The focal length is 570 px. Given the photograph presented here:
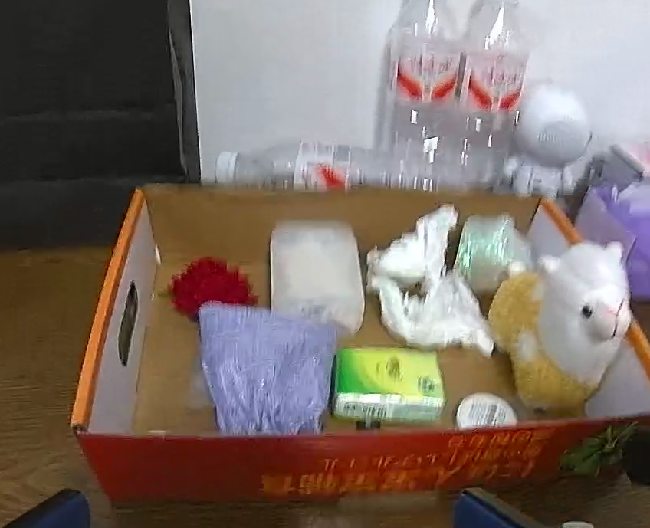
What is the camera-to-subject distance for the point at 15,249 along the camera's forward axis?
46.6cm

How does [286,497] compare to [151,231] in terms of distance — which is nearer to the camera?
[286,497]

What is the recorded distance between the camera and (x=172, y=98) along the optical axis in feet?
1.339

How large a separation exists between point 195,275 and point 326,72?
25.6cm

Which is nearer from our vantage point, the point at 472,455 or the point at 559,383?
the point at 472,455

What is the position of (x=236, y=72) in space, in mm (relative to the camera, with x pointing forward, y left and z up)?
(526, 81, 186)

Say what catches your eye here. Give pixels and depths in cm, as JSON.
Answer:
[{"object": "green tissue pack", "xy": [386, 384], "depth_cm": 33.6}, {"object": "orange cardboard box", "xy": [352, 463], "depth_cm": 26.8}, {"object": "round white tin", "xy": [484, 409], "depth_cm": 34.3}, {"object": "plush alpaca", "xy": [570, 317], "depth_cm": 29.4}, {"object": "red flower", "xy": [209, 289], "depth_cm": 39.0}, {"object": "black paper bag", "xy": [31, 38], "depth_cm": 37.0}]

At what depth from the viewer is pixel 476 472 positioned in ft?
0.947

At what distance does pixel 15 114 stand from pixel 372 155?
1.005 ft

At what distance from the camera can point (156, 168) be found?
0.443 meters

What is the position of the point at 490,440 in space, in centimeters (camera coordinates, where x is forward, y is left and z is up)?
(26.6, -8.3, -8.5)

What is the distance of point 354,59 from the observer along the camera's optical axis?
529 millimetres

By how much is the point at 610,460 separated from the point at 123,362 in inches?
11.93

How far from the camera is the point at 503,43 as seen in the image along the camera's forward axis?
0.481 metres

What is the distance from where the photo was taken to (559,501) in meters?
0.303

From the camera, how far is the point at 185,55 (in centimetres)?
47.7

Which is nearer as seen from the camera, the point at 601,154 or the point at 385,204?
the point at 385,204

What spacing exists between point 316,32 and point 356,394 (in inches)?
13.62
